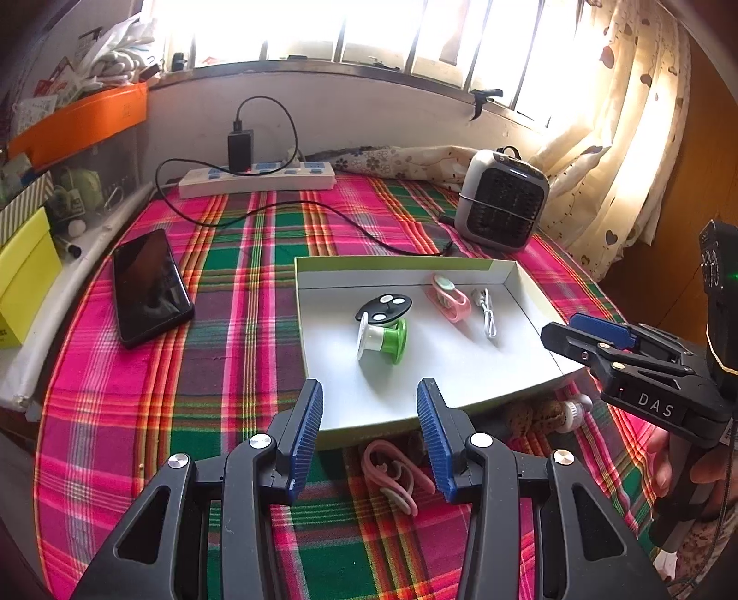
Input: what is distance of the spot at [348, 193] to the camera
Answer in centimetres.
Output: approx. 42.8cm
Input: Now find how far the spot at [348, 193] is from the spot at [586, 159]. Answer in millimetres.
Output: approx. 535mm
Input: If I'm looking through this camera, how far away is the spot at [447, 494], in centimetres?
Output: approx. 6.6cm
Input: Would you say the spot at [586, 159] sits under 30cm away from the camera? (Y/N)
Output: N
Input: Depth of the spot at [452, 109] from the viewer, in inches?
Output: approx. 18.5in
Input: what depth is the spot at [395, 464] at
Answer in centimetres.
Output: approx. 14.8cm
